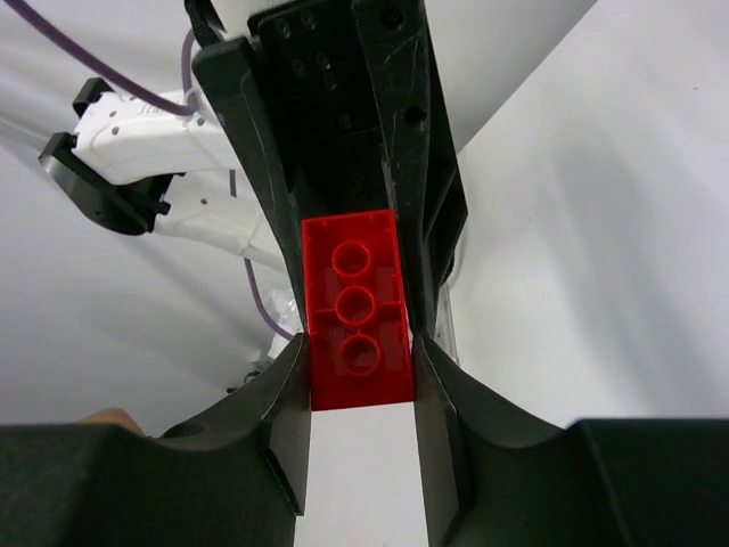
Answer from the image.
Q: Camera-wise, point (257, 384) or point (238, 285), which is closer?
A: point (257, 384)
Q: Estimate the camera's range to point (113, 245). Answer in meters.
A: 1.07
Q: depth of point (251, 163)
Answer in meters.
A: 0.17
